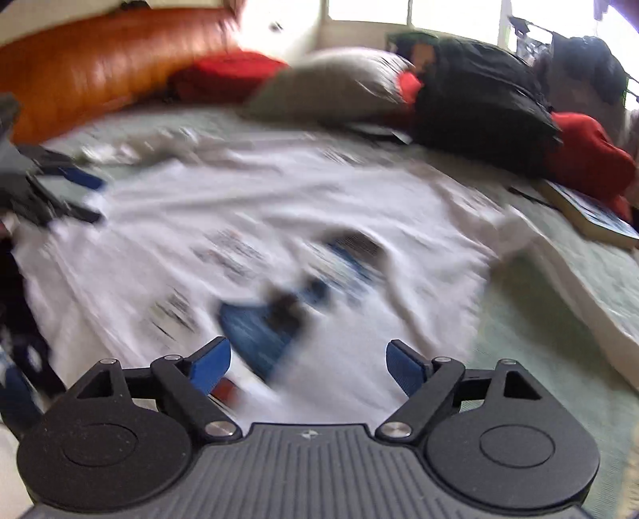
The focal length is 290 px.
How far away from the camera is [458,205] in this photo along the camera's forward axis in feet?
1.08

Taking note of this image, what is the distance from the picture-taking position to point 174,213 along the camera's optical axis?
0.29 m

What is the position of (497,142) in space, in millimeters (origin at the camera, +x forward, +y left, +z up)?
(468, -380, 266)

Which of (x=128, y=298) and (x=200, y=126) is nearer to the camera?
(x=128, y=298)

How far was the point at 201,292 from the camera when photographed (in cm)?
20.8

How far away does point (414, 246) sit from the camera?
0.847ft

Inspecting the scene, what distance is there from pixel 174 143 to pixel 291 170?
229mm

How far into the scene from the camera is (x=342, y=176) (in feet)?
1.24

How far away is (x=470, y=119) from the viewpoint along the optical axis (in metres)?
0.46

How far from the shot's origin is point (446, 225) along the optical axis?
29.1cm

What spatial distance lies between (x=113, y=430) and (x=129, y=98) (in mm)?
1507

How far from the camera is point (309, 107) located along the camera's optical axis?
668 mm

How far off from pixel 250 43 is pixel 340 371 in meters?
2.23

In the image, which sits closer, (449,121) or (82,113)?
(449,121)

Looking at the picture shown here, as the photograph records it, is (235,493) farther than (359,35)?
No

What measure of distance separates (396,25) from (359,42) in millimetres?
373

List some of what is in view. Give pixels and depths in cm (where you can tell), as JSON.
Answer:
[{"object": "brown headboard", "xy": [100, 64], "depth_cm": 80.1}, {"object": "T-shirt", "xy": [280, 224], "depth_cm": 27.9}, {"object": "black backpack", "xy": [479, 108], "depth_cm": 42.8}, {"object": "book", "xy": [591, 216]}, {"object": "blue graphic", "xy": [260, 327], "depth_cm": 18.8}]

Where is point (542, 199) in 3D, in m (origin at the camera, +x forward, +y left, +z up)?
(0.428, -0.450, 0.145)
